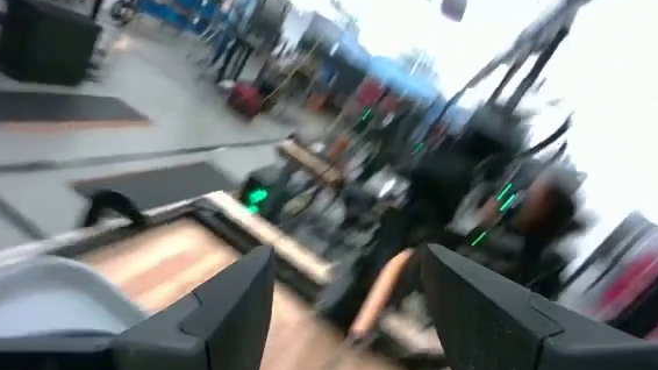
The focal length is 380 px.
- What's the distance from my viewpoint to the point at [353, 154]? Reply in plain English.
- Seen from the camera, the point at [353, 154] lies at a depth of 2.097 meters.
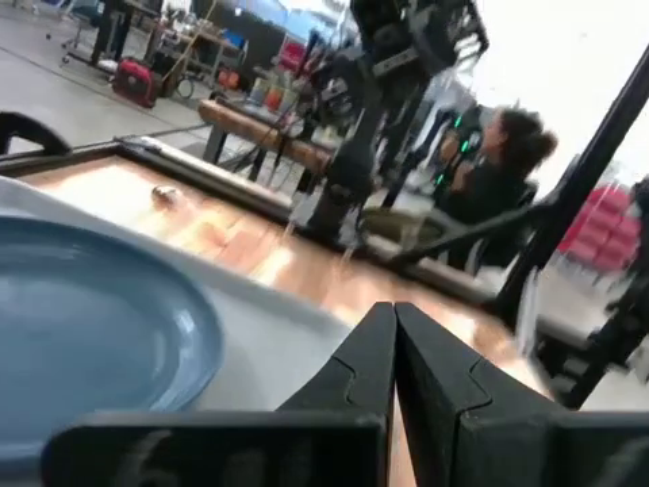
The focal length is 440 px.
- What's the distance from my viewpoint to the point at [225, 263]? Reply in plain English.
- Seen from the camera, the point at [225, 263] lies at a depth of 0.554 meters.
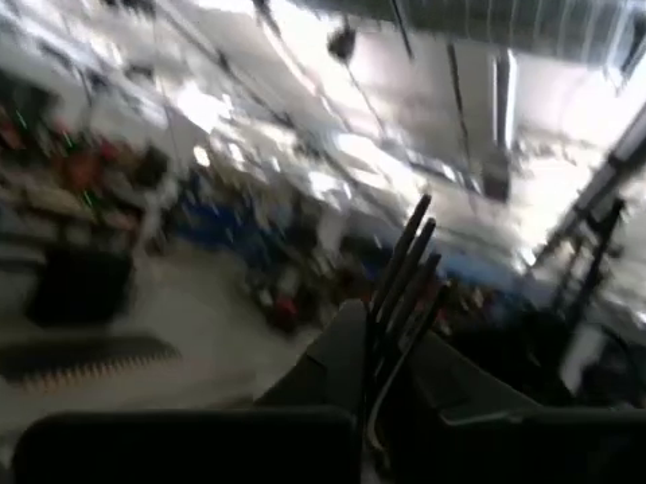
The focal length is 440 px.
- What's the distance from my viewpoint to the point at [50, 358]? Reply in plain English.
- Seen from the camera, the point at [50, 358] lies at a depth of 2.791 meters.
